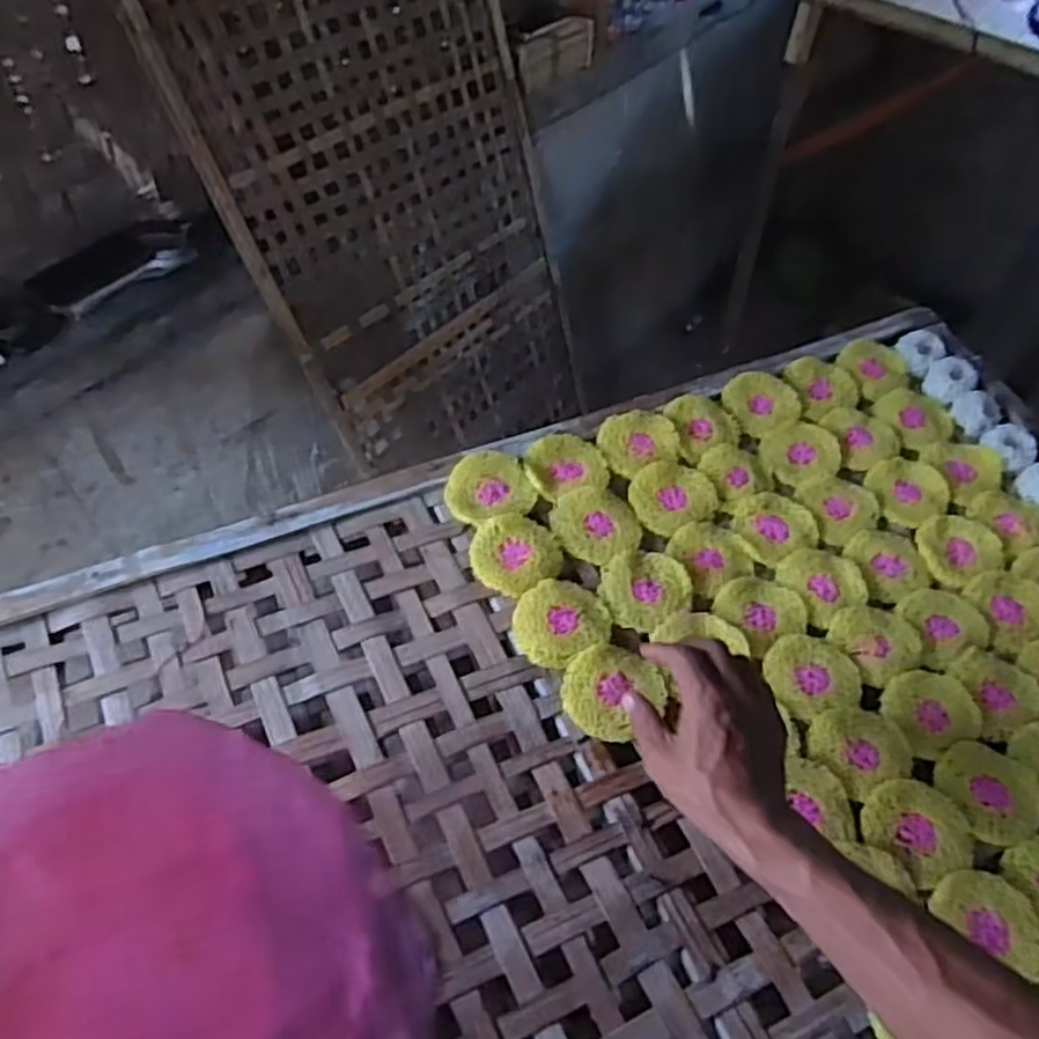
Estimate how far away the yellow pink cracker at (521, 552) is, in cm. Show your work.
Edges: (468, 557), (564, 557)
Real size ≈ 8.2 cm
Size in the image = 564 - 468 = 96 px
Focal length ≈ 800 px
Depth = focal length · real size / size in the image = 800 · 8.2 / 96 = 68.3 cm
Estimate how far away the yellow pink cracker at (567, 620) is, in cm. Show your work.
Edges: (516, 648), (599, 600)
Real size ≈ 7.9 cm
Size in the image = √((599 - 516)² + (648 - 600)²) = 96 px
Depth = focal length · real size / size in the image = 800 · 7.9 / 96 = 65.8 cm
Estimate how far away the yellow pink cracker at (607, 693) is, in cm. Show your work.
Edges: (560, 695), (668, 695)
Real size ≈ 8.3 cm
Size in the image = 668 - 560 = 108 px
Depth = focal length · real size / size in the image = 800 · 8.3 / 108 = 61.5 cm
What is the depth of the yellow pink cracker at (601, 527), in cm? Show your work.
Edges: (562, 494), (609, 563)
Real size ≈ 7.5 cm
Size in the image = √((609 - 562)² + (563 - 494)²) = 83 px
Depth = focal length · real size / size in the image = 800 · 7.5 / 83 = 72.3 cm
